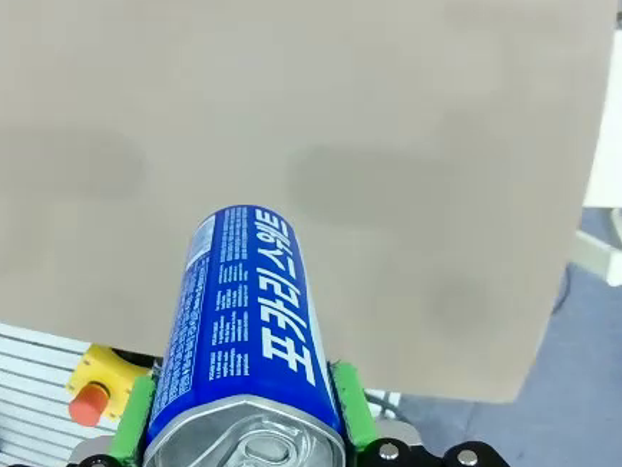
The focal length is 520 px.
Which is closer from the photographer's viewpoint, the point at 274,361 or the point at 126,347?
the point at 274,361

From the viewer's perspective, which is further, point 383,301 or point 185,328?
point 383,301

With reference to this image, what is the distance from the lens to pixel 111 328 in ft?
1.334

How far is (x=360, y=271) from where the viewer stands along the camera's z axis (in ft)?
1.227

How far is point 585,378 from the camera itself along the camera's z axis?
4.785 feet

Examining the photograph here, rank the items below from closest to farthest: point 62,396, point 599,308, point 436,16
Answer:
point 436,16 < point 62,396 < point 599,308

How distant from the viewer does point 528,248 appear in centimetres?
36.0

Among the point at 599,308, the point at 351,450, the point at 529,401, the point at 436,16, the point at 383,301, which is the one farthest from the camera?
the point at 529,401

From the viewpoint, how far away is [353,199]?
13.99 inches

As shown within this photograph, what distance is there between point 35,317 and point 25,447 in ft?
1.352

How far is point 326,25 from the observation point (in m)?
0.315

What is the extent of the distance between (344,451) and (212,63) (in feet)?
0.930

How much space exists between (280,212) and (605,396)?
1.613 m

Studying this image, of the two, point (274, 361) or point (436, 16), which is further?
point (436, 16)

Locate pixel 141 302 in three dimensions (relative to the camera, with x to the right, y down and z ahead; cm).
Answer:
(-13.6, 5.6, 39.5)

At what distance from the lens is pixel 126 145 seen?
350mm

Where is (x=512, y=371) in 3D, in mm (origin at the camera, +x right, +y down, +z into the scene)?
(170, 114, 399)

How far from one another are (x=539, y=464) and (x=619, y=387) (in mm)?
396

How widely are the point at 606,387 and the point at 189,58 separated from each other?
1686mm

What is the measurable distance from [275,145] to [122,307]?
185 millimetres

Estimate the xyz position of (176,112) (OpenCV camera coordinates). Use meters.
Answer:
(-0.091, -0.084, 0.340)

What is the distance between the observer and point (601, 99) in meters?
0.319

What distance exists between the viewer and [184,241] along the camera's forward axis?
374 millimetres
